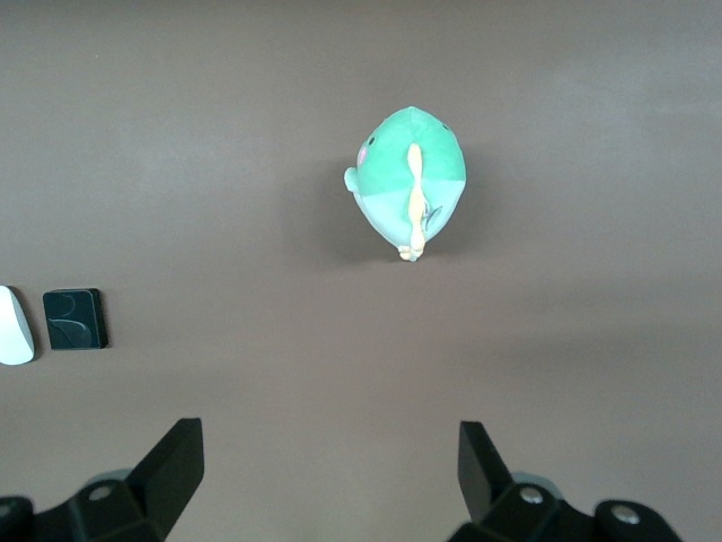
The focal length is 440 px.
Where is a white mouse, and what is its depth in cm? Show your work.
Position in the image: (16, 338)
Endpoints: (17, 299), (17, 364)
Apparent size = 364 - 299 = 65 px
True size ≈ 9.2 cm
Depth = focal length · true size / apparent size = 440 · 9.2 / 65 = 62.3 cm
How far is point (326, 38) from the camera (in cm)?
53.7
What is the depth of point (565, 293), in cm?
57.2
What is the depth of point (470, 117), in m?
0.543
